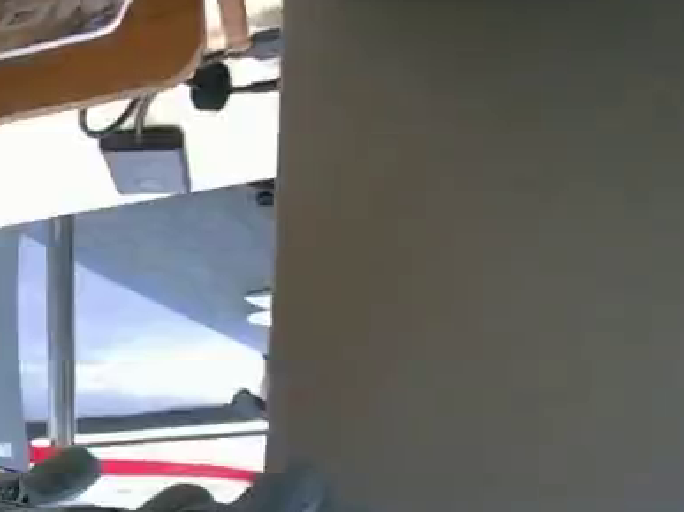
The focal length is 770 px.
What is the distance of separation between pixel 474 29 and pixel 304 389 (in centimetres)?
15.0

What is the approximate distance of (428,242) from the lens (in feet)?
0.719

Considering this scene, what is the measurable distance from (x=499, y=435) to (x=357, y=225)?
0.249 ft

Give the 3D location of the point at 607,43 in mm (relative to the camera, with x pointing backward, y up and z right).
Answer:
(-263, 66, 80)

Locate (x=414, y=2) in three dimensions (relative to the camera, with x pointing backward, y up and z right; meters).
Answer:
(-0.297, 0.092, 0.024)

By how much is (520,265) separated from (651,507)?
0.223 ft

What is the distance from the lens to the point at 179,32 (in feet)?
0.520

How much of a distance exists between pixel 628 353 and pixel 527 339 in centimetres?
2.1

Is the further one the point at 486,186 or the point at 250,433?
the point at 250,433

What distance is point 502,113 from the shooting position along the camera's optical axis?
249mm

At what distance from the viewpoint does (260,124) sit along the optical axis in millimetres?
460

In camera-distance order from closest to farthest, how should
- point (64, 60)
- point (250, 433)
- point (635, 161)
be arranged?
point (64, 60) < point (635, 161) < point (250, 433)

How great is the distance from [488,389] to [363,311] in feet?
0.126

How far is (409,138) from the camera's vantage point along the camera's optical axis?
0.813ft

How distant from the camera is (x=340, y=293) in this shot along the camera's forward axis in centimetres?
21.2

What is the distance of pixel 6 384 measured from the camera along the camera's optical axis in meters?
1.394

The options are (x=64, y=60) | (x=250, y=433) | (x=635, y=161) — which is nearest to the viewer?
(x=64, y=60)

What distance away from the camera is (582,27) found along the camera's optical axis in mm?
270

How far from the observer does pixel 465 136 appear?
0.802ft

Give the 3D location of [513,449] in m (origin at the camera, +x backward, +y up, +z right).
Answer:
(-0.175, -0.043, 0.037)

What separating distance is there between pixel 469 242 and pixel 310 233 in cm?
4.4

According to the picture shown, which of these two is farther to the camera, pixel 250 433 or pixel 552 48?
pixel 250 433
